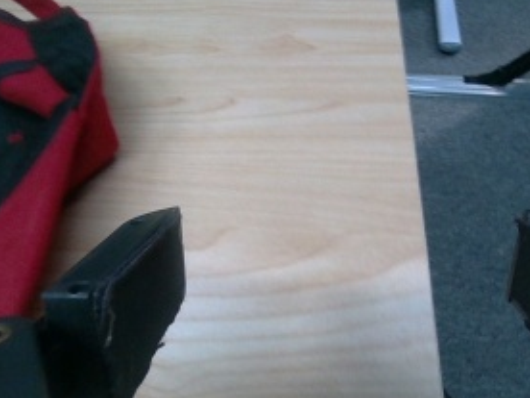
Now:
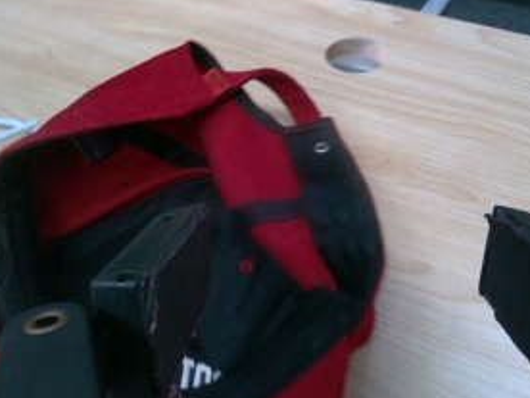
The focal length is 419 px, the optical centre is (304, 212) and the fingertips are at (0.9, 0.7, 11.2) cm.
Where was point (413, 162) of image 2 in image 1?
[166, 39]
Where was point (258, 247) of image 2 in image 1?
[7, 101]
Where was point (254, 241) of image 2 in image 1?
[2, 97]
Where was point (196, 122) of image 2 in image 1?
out of view
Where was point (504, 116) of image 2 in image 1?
out of view
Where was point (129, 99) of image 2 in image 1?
out of view
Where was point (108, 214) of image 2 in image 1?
out of view
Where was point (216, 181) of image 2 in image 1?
out of view
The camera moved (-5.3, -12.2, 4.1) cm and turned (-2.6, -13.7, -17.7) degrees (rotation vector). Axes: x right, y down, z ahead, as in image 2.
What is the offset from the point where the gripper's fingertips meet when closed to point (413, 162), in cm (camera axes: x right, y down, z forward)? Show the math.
Same point in image 1: (166, 39)
Lens distortion: small
With the camera's turn undone = (166, 39) rotated by (2.6, 13.7, 17.7) degrees = (328, 4)
Shift in y = 4 − 162 = -158 px
Pixels from centre = 4 − 212 = -208 px
Depth = (focal length × move down − pixels from centre × move ahead) ÷ shift = (419 × (-12.2) − (-208) × 4.1) ÷ (-158) = (-5111.8 − (-852.8)) ÷ (-158) = -4259 ÷ (-158) = 27.0 cm
Right of the camera = (x − centre x) × depth ÷ focal length = (413 − 304) × 27.0 ÷ 419 = 7.0 cm
Down from the camera = (y − centre y) × depth ÷ focal length = (162 − 212) × 27.0 ÷ 419 = -3.2 cm
Offset = (right, down, depth) − fingertips = (7.0, -3.2, 27.0) − (0.9, 0.7, 11.2) = (6.1, -3.9, 15.8) cm
Between the fingers? no
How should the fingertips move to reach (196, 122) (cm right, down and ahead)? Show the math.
Same point in image 1: out of view, so can't triangulate
Depth ≈ 24.0 cm
Right of the camera = (x − centre x) × depth ÷ focal length = (196 − 304) × 24.0 ÷ 419 = -6.2 cm
Down from the camera = (y − centre y) × depth ÷ focal length = (122 − 212) × 24.0 ÷ 419 = -5.2 cm
Offset = (right, down, depth) − fingertips = (-6.2, -5.2, 24.0) − (0.9, 0.7, 11.2) = (-7.1, -5.9, 12.8) cm
Between the fingers? no
